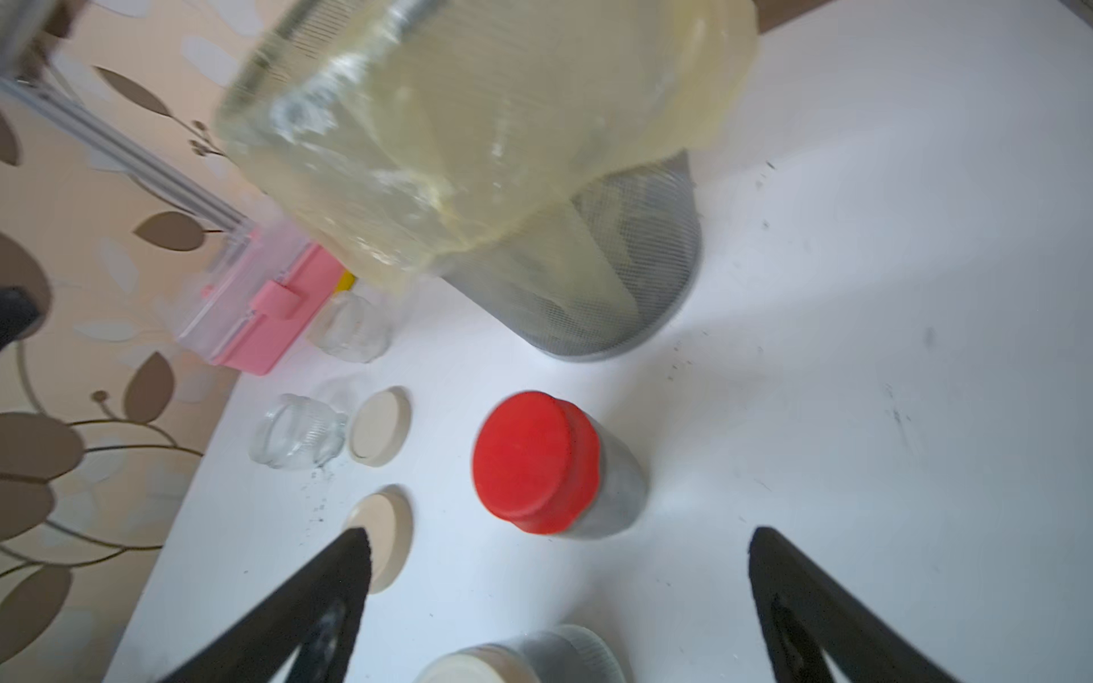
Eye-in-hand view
Ignore everything else; how wide is the red lid near 537,449? [centimeters] Digits only.
Answer:
7
